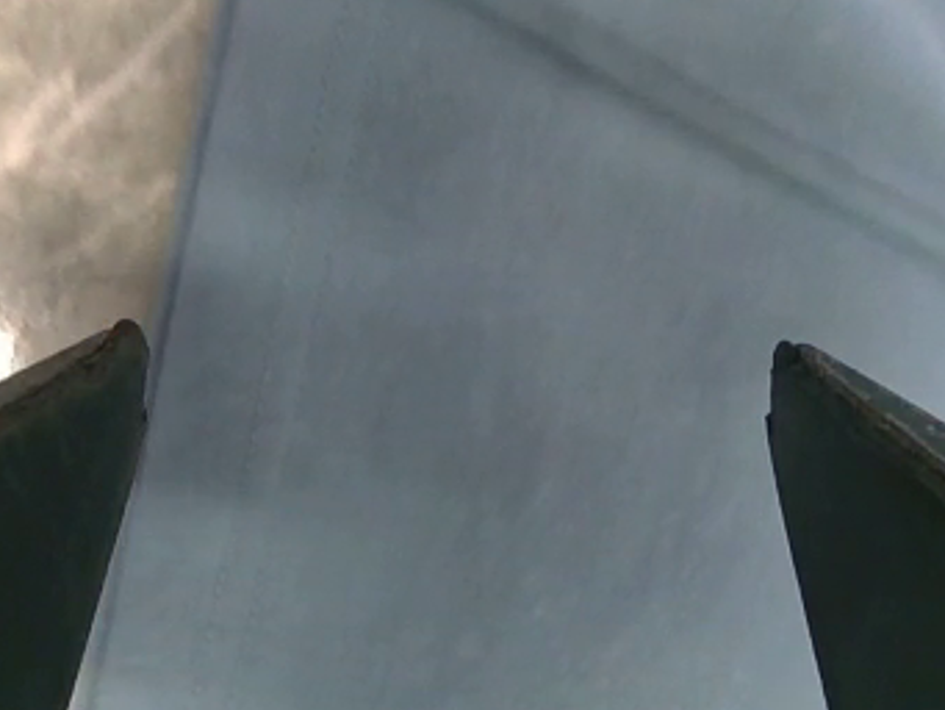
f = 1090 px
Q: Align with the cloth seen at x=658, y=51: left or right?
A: Looks like right.
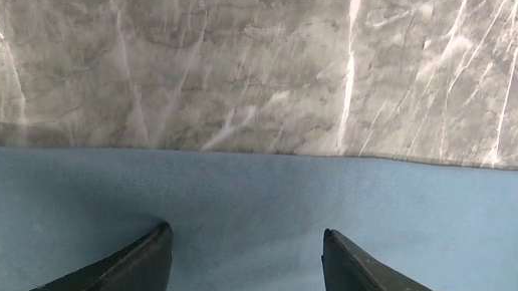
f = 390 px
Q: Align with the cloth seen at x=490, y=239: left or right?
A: Looks like right.
